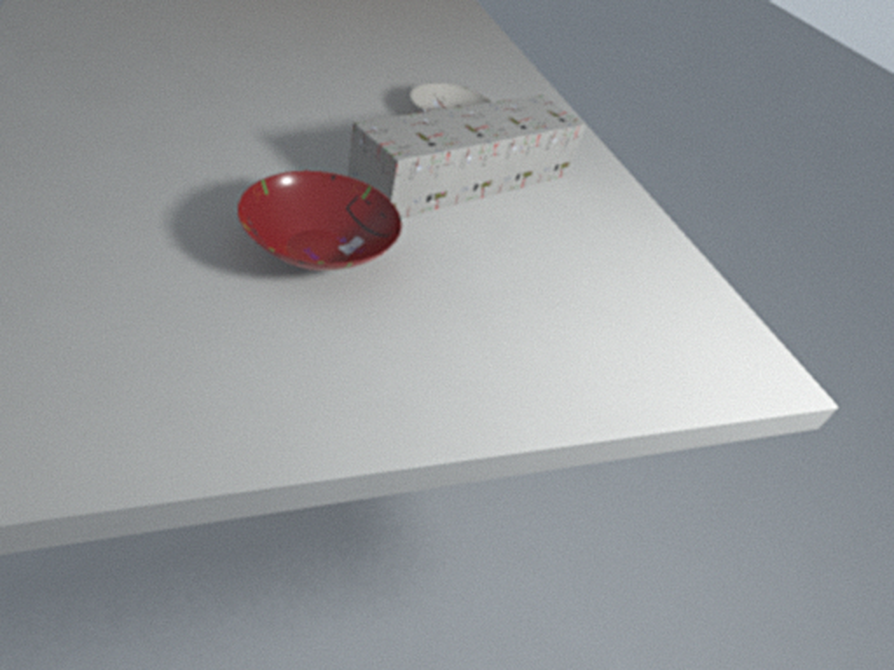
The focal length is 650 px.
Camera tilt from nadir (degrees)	48
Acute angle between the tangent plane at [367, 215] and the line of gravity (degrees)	48
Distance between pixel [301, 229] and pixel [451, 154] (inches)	6
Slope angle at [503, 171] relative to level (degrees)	90
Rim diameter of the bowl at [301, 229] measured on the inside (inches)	5
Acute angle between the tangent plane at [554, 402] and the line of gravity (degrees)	90
